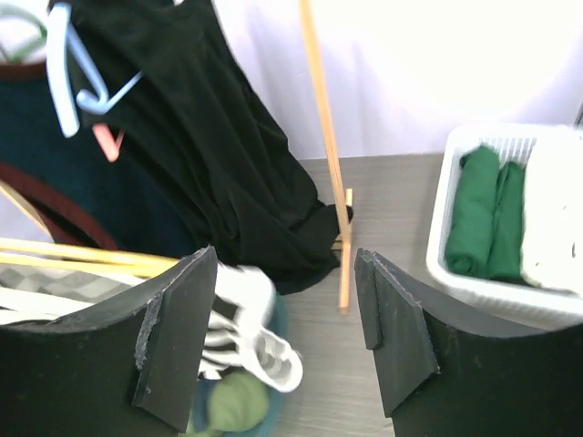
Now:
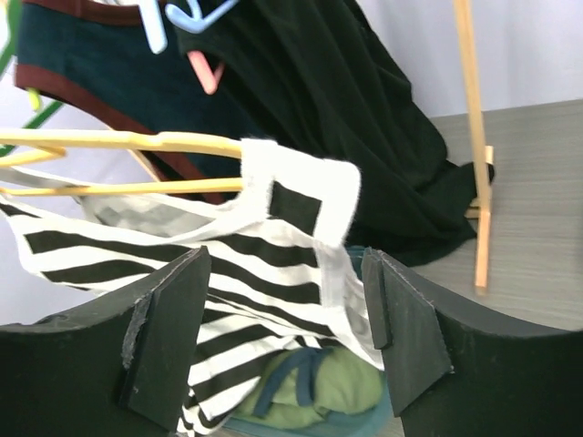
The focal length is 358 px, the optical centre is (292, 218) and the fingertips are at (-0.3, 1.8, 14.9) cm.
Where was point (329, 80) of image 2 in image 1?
[217, 142]
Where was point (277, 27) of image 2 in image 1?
[173, 102]
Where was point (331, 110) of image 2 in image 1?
[219, 169]
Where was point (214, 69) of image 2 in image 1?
[116, 138]
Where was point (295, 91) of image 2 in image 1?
[189, 153]
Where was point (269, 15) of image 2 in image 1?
[166, 92]
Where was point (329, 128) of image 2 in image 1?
[217, 183]
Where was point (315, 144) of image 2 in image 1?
[206, 196]
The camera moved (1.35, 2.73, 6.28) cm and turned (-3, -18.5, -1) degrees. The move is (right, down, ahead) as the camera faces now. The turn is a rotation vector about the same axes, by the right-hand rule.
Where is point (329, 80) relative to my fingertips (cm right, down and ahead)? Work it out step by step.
In image 1: (217, 142)
Lens distortion: small
Without the rotation = (217, 142) rotated by (3, 18.5, 1) degrees = (335, 123)
Parallax in y = 123 - 80 = 43 px
Pixels from centre = 123 - 218 = -95 px
Depth = (focal length × move down - pixels from centre × move ahead) / parallax = (358 × 2.73 - (-95) × 6.28) / 43 = (977.34 - (-596.6)) / 43 = 1573.94 / 43 = 36.6 cm
Right of the camera = (x - centre x) × depth / focal length = (329 - 292) × 36.6 / 358 = 3.8 cm
Down from the camera = (y - centre y) × depth / focal length = (80 - 218) × 36.6 / 358 = -14.1 cm
Offset = (right, down, depth) - fingertips = (3.8, -14.1, 36.6) - (-0.3, 1.8, 14.9) = (4.1, -15.9, 21.7) cm
Between the fingers? no
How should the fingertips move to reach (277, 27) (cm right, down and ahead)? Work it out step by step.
In image 1: (173, 102)
Lens distortion: small
Without the rotation = (173, 102) rotated by (3, 18.5, 1) degrees = (294, 86)
Parallax in y = 86 - 27 = 59 px
Pixels from centre = 86 - 218 = -132 px
Depth = (focal length × move down - pixels from centre × move ahead) / parallax = (358 × 2.73 - (-132) × 6.28) / 59 = (977.34 - (-828.96)) / 59 = 1806.3 / 59 = 30.6 cm
Right of the camera = (x - centre x) × depth / focal length = (277 - 292) × 30.6 / 358 = -1.3 cm
Down from the camera = (y - centre y) × depth / focal length = (27 - 218) × 30.6 / 358 = -16.3 cm
Offset = (right, down, depth) - fingertips = (-1.3, -16.3, 30.6) - (-0.3, 1.8, 14.9) = (-1.0, -18.1, 15.7) cm
Between the fingers? no
